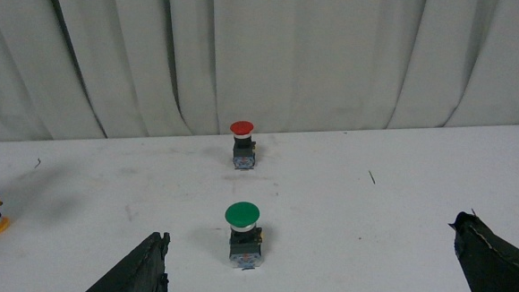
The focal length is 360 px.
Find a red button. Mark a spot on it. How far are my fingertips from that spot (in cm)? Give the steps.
Where the fingertips would meet: pixel (296, 234), depth ≈ 10.0 cm
Red button: pixel (241, 127), depth ≈ 57.5 cm
Ahead = object depth - fingertip depth = 57.5 - 10.0 = 47.5 cm
Right of the fingertips ≈ -5.1 cm
Down from the fingertips ≈ -6.5 cm
Distance = √(ahead² + right² + down²) = √(47.5² + (-5.1)² + (-6.5)²) = 48.2 cm
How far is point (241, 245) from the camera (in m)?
0.397
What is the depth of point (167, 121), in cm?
67.9
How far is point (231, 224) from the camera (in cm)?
38.0
